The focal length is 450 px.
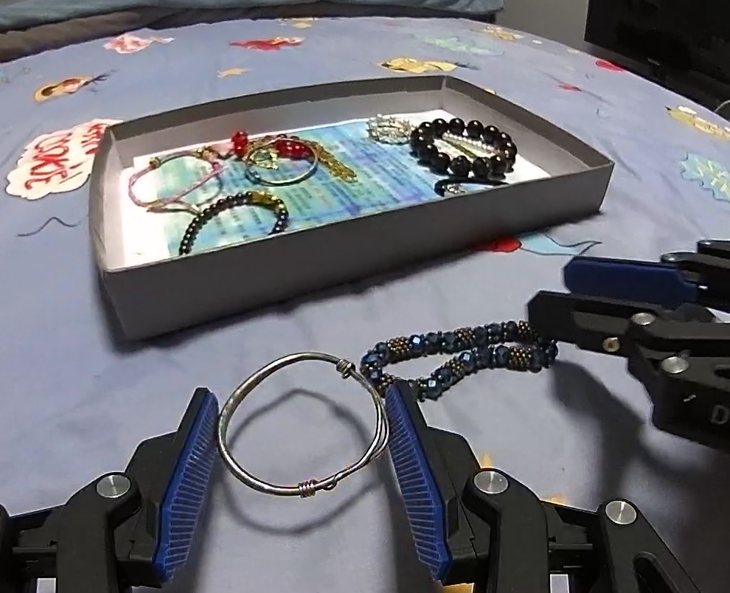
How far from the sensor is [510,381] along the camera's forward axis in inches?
6.34

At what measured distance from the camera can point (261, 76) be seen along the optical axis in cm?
49.7

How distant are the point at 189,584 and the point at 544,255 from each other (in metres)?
0.213

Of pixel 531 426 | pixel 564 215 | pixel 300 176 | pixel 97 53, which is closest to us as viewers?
pixel 531 426

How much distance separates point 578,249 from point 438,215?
9.0 cm

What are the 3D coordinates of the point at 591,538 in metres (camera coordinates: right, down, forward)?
(0.044, 0.045, 0.069)

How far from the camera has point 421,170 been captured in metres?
0.299

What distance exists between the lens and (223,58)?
0.586 m

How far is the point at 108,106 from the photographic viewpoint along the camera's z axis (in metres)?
0.406

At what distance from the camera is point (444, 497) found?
80 millimetres

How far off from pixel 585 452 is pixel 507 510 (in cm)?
8.3

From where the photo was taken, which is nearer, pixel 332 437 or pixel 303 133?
pixel 332 437

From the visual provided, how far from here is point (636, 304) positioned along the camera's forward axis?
13.3cm

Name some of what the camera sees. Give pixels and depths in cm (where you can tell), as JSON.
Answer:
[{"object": "blue beaded bracelet", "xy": [458, 355]}, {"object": "black bead bracelet", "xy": [466, 145]}, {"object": "dark monitor", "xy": [665, 19]}, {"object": "grey tray", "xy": [222, 285], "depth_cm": 17.0}, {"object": "silver wire bangle", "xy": [304, 425]}]

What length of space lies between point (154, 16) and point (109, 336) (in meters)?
1.055

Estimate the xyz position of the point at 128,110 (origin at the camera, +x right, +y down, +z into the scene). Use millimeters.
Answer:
(-238, -193, 393)

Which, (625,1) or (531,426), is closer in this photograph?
(531,426)

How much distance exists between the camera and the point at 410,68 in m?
0.547
